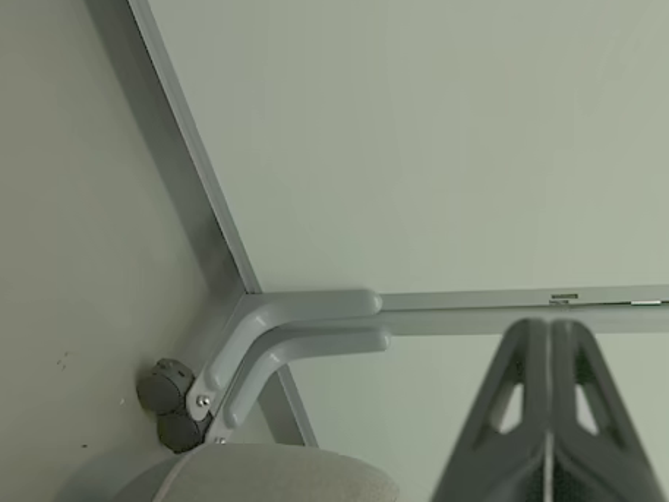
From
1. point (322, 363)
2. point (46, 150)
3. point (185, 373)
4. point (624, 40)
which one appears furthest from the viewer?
point (322, 363)

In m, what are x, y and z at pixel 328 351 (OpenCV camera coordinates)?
(-0.005, 0.141, 1.027)

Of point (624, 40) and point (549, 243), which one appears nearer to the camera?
point (624, 40)

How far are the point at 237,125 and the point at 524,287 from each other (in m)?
0.40

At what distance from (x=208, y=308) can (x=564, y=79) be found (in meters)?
0.56

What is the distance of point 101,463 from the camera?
0.83 m

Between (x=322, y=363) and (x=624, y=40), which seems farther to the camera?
(x=322, y=363)

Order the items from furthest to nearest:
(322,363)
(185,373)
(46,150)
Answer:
(322,363) > (185,373) > (46,150)

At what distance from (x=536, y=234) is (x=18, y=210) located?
1.761ft

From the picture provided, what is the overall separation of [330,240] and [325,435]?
0.38 m

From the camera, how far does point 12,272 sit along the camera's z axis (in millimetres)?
744

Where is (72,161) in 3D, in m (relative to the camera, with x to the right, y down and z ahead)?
(-0.257, -0.089, 0.825)

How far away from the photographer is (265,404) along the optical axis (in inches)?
44.67

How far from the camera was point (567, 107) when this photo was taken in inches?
29.77

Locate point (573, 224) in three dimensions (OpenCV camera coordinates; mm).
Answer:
(284, -34, 836)

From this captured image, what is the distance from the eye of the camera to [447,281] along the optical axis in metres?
0.94

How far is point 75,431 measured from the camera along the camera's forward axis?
0.80 meters

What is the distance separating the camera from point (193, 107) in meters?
0.88

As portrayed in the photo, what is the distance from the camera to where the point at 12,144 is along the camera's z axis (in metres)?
0.75

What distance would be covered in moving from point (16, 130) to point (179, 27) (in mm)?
192

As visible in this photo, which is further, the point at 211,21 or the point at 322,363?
the point at 322,363

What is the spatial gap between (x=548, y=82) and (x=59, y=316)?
548 millimetres

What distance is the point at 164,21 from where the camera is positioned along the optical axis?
832mm
